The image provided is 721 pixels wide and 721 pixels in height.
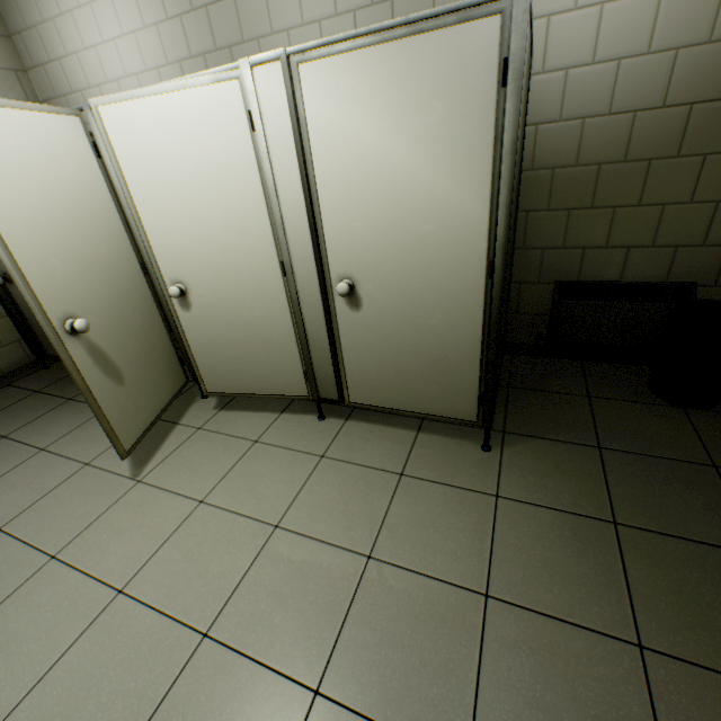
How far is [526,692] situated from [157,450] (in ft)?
7.65

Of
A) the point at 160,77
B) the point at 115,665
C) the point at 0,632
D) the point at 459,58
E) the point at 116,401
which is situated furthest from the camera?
the point at 160,77

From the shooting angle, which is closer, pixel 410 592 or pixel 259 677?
pixel 259 677

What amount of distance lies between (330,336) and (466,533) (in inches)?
48.5

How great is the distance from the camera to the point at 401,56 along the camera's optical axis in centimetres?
134

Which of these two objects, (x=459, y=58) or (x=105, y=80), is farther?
(x=105, y=80)

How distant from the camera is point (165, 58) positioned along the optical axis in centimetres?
287

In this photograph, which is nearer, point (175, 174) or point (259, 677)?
point (259, 677)

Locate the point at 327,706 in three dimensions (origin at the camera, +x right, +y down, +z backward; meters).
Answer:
(-0.11, 1.14, -1.19)

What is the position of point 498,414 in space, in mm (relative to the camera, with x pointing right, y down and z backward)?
(904, 351, -2361)

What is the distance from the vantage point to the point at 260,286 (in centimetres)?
209

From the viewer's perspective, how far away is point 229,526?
1838 millimetres

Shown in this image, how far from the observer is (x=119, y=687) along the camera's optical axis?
1.30 meters

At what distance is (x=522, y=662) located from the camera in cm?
123

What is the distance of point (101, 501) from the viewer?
2.08 meters

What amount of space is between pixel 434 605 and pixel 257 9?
3665 mm

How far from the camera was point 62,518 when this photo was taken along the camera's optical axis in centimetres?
200

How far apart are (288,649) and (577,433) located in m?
1.86

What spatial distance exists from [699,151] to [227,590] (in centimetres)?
330

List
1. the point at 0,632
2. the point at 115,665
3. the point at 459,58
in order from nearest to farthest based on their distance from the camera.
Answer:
the point at 459,58 → the point at 115,665 → the point at 0,632

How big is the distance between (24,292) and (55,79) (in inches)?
126

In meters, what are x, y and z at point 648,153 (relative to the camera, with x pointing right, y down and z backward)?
(1.66, -1.20, -2.08)

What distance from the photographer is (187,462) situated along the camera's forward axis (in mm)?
2287
